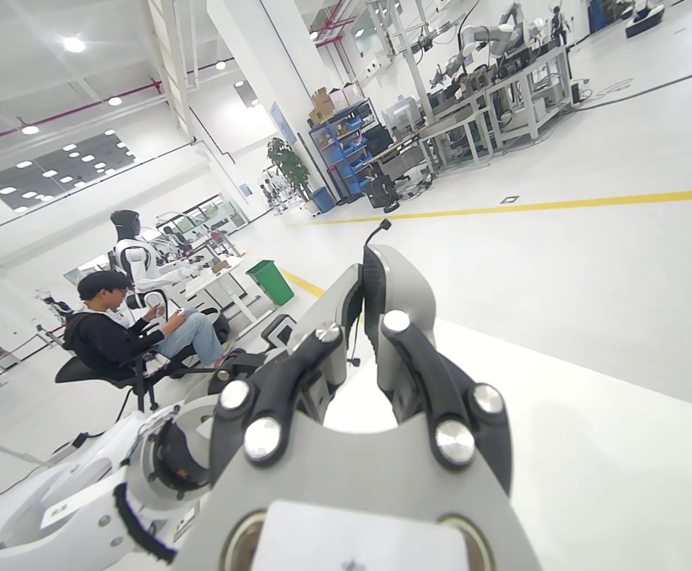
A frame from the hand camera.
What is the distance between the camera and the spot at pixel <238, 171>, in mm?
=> 6625
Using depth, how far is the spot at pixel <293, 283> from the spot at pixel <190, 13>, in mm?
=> 5820
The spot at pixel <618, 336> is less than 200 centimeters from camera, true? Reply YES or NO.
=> YES
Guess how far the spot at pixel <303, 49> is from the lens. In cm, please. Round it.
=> 450
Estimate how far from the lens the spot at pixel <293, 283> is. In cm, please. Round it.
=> 312
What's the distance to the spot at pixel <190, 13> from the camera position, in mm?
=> 4501
